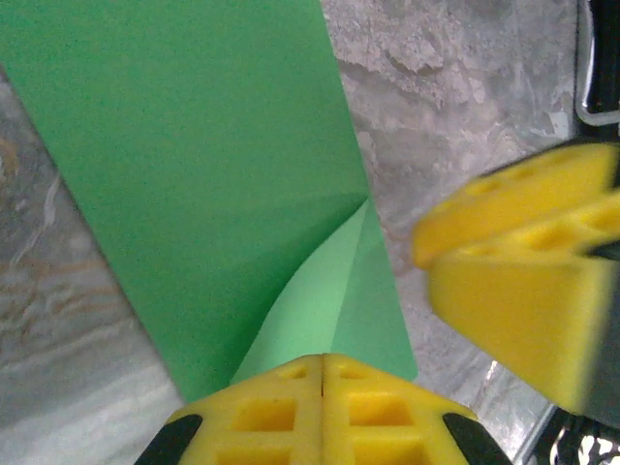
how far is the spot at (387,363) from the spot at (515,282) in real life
11.0 cm.

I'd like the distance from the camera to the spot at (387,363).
17.6 cm.

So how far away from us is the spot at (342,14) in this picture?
14.3 cm.

